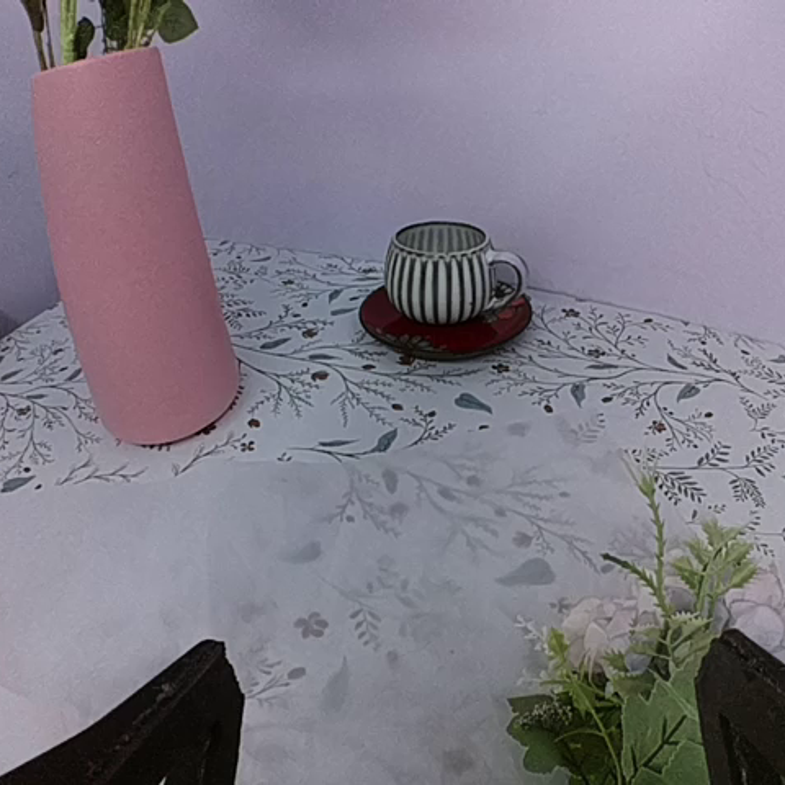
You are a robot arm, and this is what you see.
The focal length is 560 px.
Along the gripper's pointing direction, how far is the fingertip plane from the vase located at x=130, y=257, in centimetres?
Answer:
Approximately 24.0 cm.
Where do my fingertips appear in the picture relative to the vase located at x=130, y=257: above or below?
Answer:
Below.
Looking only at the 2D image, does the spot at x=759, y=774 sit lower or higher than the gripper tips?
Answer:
Lower.
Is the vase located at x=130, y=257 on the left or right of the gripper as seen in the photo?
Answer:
Left.
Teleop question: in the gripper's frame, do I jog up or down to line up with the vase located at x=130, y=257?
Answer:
Up.
